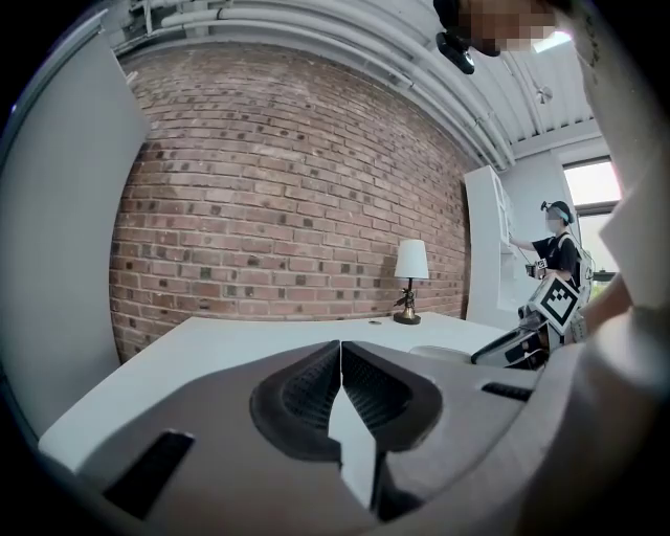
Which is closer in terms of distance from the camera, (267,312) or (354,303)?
(267,312)

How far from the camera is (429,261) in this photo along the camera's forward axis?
36.42 inches

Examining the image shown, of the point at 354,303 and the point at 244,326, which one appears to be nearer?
the point at 244,326

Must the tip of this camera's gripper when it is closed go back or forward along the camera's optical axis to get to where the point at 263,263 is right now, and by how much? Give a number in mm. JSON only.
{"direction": "forward", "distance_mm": 444}

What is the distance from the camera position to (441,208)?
0.993 metres

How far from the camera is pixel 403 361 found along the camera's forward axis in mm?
73

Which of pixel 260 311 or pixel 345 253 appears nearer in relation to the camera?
pixel 260 311

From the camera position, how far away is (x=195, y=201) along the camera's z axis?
44.4 cm

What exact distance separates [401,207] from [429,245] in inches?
12.57

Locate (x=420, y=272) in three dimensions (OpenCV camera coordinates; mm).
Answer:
(359, 29, 636)

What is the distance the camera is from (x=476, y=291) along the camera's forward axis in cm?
100.2

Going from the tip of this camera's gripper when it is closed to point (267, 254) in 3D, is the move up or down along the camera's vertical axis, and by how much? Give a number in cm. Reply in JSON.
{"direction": "up", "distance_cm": 9.5}

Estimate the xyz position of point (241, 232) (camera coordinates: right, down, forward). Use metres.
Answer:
(-0.351, -0.122, 0.521)

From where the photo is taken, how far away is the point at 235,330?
1.402ft

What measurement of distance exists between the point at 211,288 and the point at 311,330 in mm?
391

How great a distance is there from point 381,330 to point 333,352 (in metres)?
0.537

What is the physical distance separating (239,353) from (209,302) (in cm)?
29.0

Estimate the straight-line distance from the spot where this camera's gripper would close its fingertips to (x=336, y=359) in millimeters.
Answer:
18

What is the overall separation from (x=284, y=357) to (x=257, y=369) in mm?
17

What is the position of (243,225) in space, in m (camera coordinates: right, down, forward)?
(-0.345, -0.149, 0.523)

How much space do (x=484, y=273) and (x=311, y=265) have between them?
4.208 feet

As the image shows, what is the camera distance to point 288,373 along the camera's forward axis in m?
0.063

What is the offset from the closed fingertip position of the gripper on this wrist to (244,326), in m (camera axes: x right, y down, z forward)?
(-0.323, 0.151, 0.363)

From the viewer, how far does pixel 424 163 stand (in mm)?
934

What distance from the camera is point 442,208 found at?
39.32 inches

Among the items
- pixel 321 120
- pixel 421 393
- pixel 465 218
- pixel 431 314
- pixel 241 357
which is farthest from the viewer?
pixel 465 218

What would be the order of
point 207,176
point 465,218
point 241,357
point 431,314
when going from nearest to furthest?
1. point 241,357
2. point 207,176
3. point 431,314
4. point 465,218
